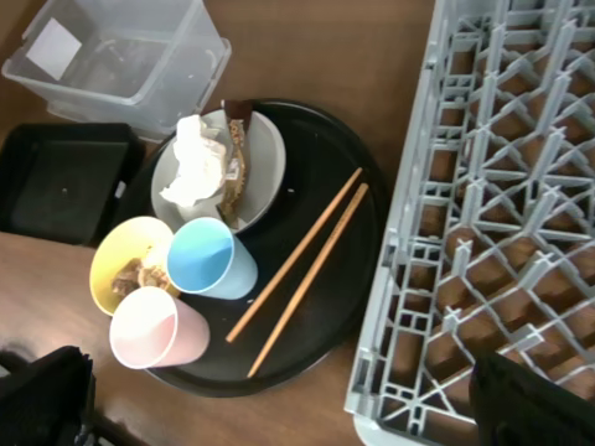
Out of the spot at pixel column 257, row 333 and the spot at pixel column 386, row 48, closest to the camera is the spot at pixel column 257, row 333.
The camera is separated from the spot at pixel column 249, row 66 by 58.8 centimeters.
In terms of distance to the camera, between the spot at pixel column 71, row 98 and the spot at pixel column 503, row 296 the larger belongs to the spot at pixel column 71, row 98.
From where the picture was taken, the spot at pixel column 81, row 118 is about 65.5 centimeters away.
